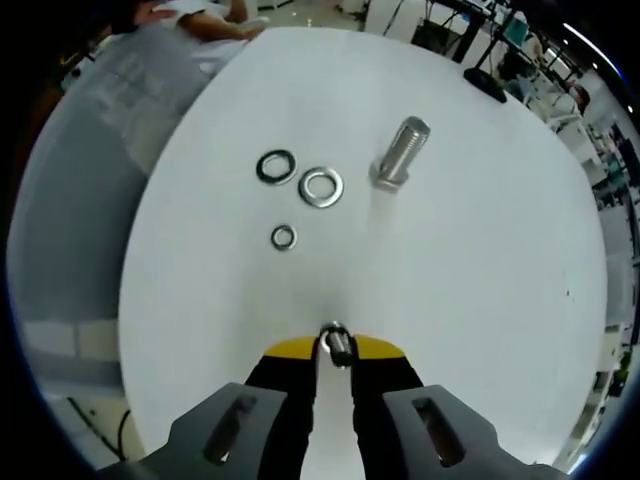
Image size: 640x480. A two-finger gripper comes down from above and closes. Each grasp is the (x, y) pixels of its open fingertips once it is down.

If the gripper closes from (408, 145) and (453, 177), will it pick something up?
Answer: No

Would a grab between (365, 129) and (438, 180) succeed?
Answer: Yes

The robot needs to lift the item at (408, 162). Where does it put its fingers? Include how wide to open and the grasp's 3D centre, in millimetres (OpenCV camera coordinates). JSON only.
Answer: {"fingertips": [[376, 140], [425, 170]], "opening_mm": 41, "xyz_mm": [52, -63, 133]}

